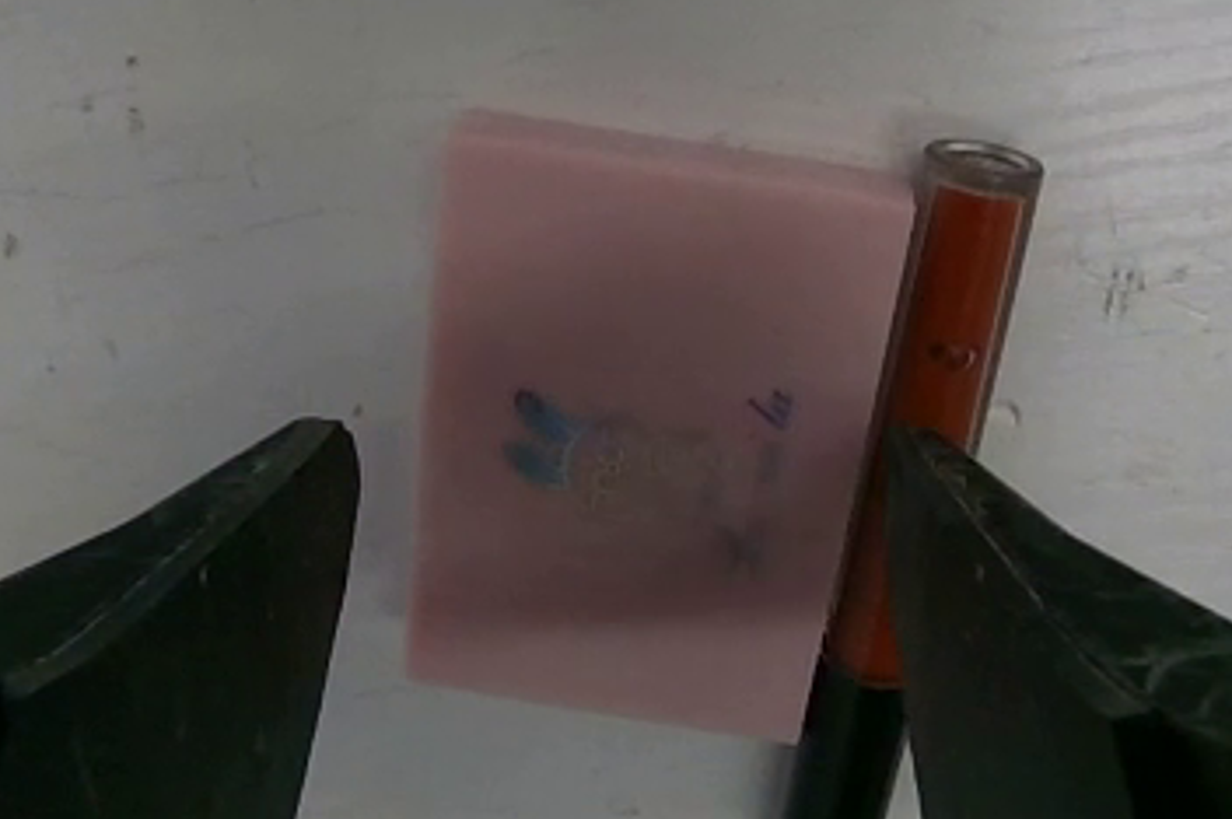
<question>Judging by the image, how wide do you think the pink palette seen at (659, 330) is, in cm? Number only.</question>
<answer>5.1</answer>
